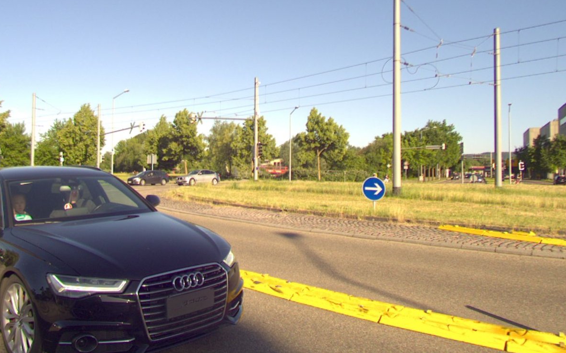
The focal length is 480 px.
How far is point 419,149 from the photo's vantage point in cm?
7403

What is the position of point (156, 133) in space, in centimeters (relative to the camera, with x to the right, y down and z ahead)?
(-1816, -597, 6645)

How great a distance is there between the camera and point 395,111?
68.4 feet

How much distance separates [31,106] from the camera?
41931 millimetres

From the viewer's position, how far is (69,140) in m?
57.3

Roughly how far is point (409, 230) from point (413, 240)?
143 centimetres

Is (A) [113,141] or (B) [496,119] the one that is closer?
(B) [496,119]

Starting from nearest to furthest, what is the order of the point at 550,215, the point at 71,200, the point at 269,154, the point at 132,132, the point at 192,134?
the point at 71,200 < the point at 550,215 < the point at 132,132 < the point at 192,134 < the point at 269,154

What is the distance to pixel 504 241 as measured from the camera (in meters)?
9.36

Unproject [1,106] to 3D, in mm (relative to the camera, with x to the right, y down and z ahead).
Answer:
(-24742, -5982, 38487)

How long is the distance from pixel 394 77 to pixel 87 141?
158 ft

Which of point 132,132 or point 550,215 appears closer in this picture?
point 550,215

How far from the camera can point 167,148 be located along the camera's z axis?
67.3 metres

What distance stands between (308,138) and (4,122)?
4078cm

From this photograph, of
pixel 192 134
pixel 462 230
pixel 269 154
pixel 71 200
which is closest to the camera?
pixel 71 200

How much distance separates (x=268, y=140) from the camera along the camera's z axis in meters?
64.8

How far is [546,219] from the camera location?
12426 millimetres

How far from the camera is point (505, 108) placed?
88.3 feet

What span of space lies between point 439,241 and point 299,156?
59.6 metres

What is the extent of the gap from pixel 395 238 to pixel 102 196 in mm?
6185

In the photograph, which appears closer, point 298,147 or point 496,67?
point 496,67

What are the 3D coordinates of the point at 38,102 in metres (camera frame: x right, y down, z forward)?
(-23.54, -6.92, 42.69)

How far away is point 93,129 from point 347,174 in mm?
42272
